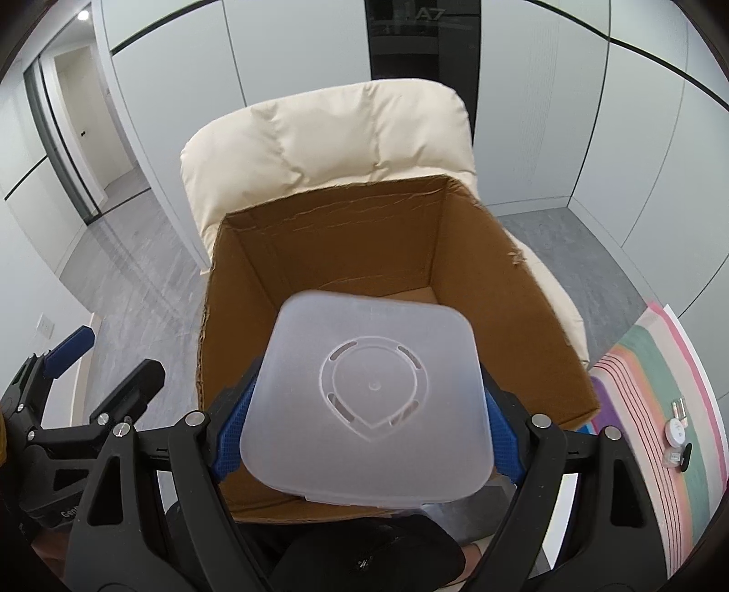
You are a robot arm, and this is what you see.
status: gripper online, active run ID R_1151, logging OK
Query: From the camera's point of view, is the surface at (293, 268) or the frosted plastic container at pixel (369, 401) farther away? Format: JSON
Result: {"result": "surface at (293, 268)"}
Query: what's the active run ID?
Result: R_1151
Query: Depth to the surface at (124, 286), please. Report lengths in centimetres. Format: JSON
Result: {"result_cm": 118.0}
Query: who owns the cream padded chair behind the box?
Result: The photo can't tell me who owns it.
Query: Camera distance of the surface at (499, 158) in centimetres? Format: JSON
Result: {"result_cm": 96.2}
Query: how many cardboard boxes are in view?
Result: There is one cardboard box.
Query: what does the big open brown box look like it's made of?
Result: Corrugated cardboard.
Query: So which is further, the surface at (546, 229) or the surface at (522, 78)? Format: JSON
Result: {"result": "surface at (546, 229)"}
